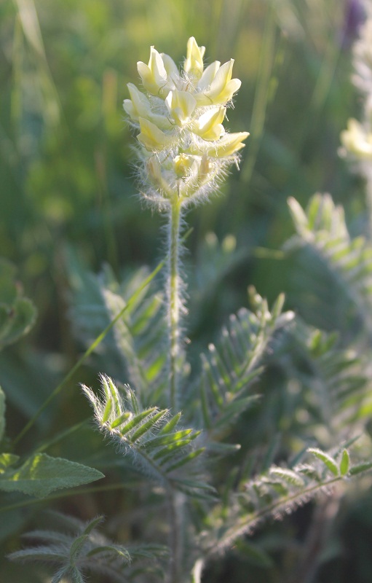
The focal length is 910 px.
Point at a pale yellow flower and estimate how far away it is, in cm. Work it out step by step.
Pixel: (222, 146)
Opposite edges: (191, 153), (247, 136)
Size in pixels = sqrt((247 - 191)^2 + (153 - 136)^2) = 59 px
Physical size: about 1.4 cm
Depth = focal length * physical size / size in pixels = 910 * 1.4 / 59 = 21.6 cm
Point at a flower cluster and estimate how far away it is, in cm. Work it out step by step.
Pixel: (183, 124)
Opposite edges: (182, 205), (189, 38)
Size in pixels = sqrt((189 - 182)^2 + (205 - 38)^2) = 167 px
Physical size: about 4.0 cm
Depth = focal length * physical size / size in pixels = 910 * 4.0 / 167 = 21.8 cm
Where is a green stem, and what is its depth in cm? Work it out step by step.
Pixel: (175, 300)
Opposite edges: (173, 411), (176, 198)
Size in pixels = sqrt((176 - 173)^2 + (411 - 198)^2) = 213 px
Physical size: about 5.4 cm
Depth = focal length * physical size / size in pixels = 910 * 5.4 / 213 = 23.1 cm
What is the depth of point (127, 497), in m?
0.296
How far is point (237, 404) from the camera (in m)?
0.247
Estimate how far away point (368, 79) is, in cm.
29.9
